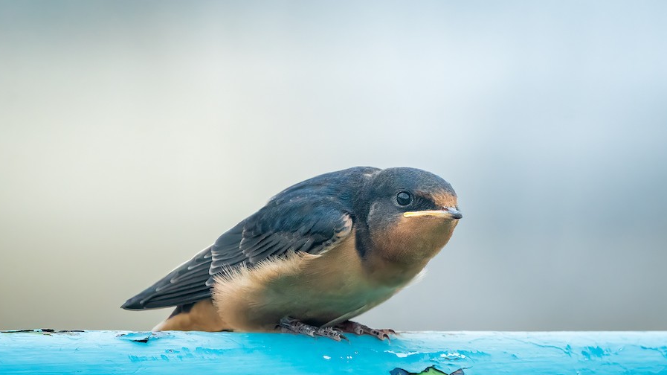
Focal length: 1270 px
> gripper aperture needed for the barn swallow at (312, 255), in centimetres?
5.2 centimeters
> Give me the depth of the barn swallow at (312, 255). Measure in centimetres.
40.6 centimeters
